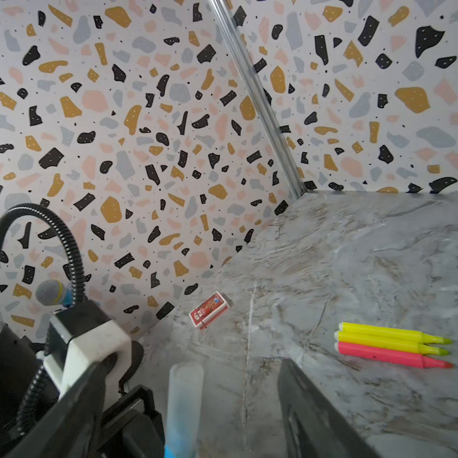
Would a leftward sideways sweep of the gripper, in the camera's view, be the direction that could clip the pink pen at (366,352)?
(a) yes
(b) no
=> b
Suppose the yellow pen at (404,334) was the goal and the gripper had been traveling to the left as the camera sees it. Has it stopped short or overshot?
(a) stopped short
(b) overshot
=> b
Of the right or left border of the picture, which does the yellow pen at (404,334) sit away from?
(a) left
(b) right
=> a
Compared with the right side of the image, does the left side show less or more of the pink pen at (366,352)?
(a) more
(b) less
=> b
